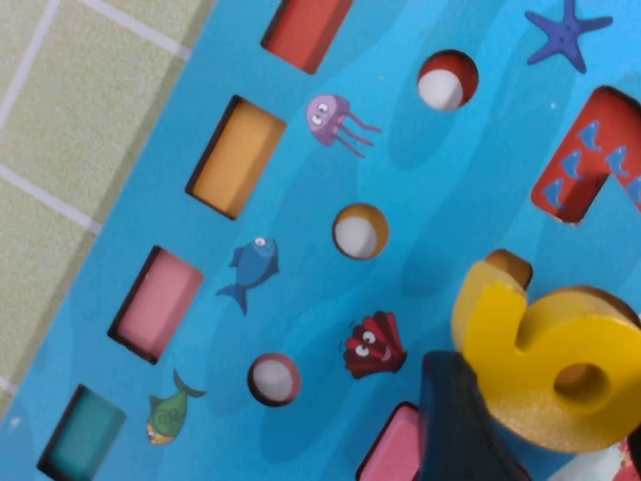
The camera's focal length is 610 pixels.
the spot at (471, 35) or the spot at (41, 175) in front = The spot at (471, 35).
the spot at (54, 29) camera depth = 14.3cm.
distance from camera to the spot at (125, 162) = 13.9cm.
